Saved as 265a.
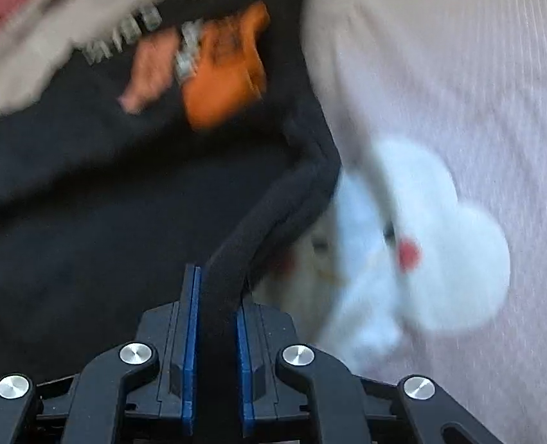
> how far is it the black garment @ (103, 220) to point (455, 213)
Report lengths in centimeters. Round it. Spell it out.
twenty-one centimetres
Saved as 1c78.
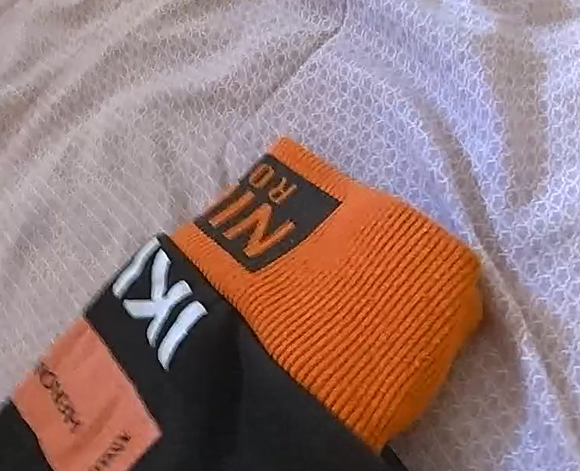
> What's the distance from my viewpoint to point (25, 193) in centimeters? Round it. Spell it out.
seventeen centimetres
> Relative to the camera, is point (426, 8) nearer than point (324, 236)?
nope
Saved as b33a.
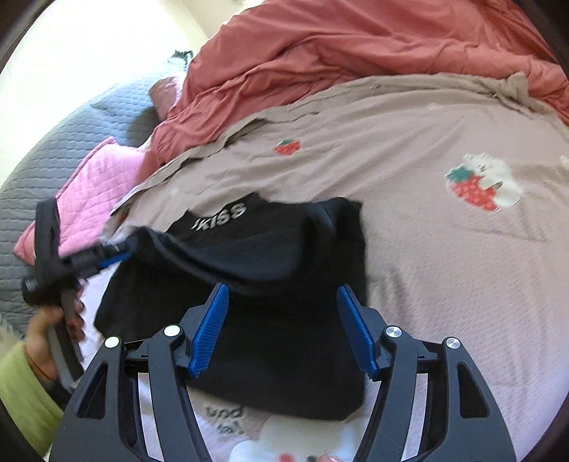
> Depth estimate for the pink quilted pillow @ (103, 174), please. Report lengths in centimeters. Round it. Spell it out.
sixty-two centimetres
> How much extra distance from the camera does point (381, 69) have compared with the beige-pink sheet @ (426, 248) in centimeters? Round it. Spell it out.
eighteen centimetres
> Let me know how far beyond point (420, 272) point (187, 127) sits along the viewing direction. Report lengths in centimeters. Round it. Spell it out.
thirty-nine centimetres
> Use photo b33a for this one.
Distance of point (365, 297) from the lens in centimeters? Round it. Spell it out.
sixteen centimetres
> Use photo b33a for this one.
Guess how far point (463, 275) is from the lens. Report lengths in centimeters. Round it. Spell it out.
twelve centimetres
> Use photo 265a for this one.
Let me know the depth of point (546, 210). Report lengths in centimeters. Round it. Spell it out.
thirteen centimetres
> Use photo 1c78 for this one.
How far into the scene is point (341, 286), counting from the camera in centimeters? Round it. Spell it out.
eleven centimetres
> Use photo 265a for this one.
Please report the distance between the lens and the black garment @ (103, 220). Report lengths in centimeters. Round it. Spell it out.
twenty-four centimetres
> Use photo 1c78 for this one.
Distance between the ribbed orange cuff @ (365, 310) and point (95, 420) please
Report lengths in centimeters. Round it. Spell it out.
eight centimetres
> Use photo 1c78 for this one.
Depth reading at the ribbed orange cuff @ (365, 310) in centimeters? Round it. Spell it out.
ten centimetres
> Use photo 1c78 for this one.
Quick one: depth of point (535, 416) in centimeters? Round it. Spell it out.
ten centimetres
